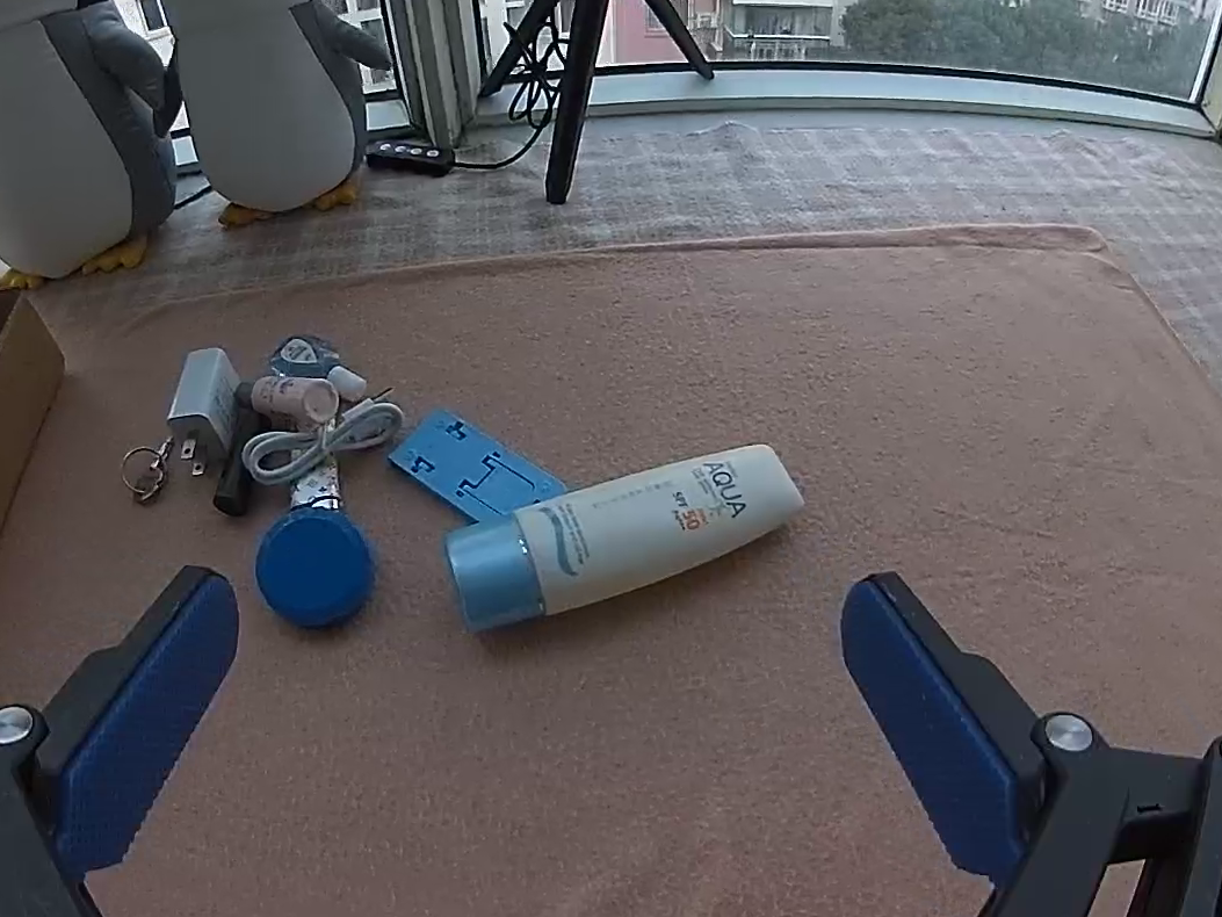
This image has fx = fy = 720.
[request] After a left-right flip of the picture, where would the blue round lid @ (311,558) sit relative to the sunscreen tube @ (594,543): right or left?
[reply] right
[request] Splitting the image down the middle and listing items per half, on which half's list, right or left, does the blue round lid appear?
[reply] left
